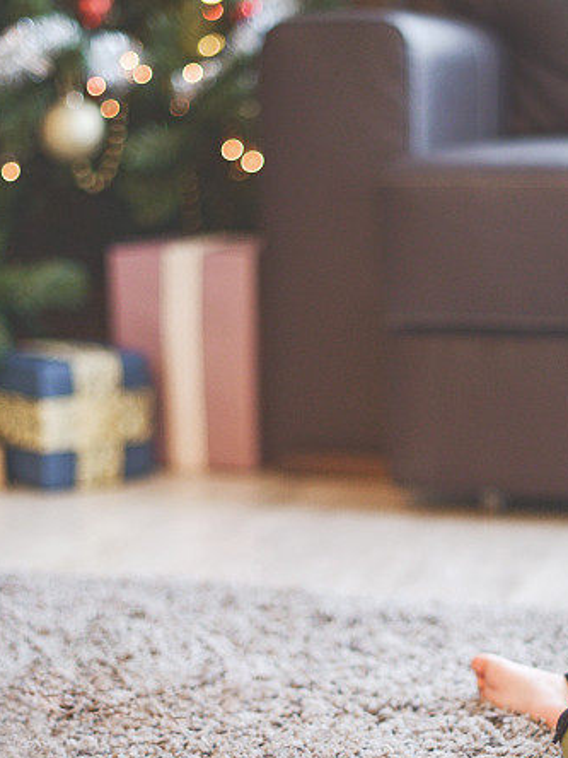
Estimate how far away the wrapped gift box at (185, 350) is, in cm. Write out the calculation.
Endpoints: (182, 239), (184, 473)
Real span ≈ 37.9 cm
Span in pixels = √((184 - 182)² + (473 - 239)²) = 234 px
Focal length ≈ 1310 px
Distance = focal length · real span / span in pixels = 1310 · 37.9 / 234 = 212.2 cm
